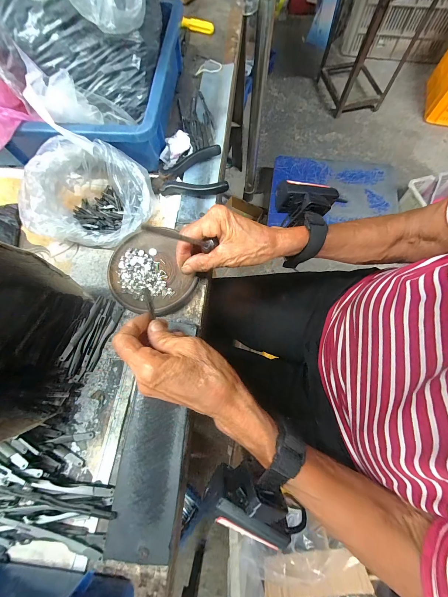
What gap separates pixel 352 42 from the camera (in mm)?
1362

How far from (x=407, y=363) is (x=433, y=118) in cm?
160.6

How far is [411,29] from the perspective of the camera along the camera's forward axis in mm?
1248

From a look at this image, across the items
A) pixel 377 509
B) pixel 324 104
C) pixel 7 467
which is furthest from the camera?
pixel 324 104

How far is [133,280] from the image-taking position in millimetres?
296

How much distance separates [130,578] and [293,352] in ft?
1.025

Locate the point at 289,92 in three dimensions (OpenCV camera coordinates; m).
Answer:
(0.376, -1.192, 1.379)

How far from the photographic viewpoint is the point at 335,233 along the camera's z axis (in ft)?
0.911

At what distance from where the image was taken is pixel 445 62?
1.157m

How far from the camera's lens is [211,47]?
45.2 centimetres

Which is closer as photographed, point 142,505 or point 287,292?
point 142,505

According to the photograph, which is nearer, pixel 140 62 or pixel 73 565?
pixel 73 565

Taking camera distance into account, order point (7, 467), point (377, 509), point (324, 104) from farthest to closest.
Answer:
point (324, 104)
point (7, 467)
point (377, 509)

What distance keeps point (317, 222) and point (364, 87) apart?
1544 mm

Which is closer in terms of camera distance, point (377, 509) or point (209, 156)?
point (377, 509)

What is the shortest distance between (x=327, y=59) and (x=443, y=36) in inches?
26.32

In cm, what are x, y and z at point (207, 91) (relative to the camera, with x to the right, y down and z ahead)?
(-2.8, -34.4, 39.7)

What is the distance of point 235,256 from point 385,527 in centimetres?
25.4

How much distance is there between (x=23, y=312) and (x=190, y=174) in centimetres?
27.4

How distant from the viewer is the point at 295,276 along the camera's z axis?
418 mm

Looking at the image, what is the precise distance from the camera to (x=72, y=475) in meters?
0.240

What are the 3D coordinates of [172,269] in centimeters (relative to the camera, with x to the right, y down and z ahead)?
(-6.7, -3.7, 30.8)

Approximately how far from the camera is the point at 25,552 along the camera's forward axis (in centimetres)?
22.2
